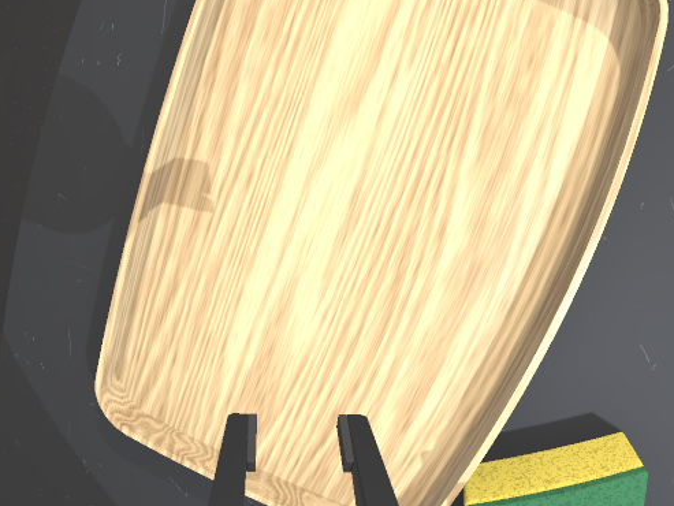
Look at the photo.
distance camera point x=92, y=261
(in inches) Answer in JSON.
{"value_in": 9.6}
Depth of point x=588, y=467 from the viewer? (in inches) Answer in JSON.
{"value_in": 8.0}
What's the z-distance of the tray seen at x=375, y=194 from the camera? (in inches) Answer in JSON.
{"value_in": 8.4}
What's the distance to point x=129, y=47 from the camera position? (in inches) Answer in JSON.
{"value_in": 8.5}
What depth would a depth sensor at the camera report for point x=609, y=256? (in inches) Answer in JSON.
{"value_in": 8.1}
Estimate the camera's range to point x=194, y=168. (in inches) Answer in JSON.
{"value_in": 8.7}
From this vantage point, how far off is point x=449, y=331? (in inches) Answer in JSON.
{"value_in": 8.7}
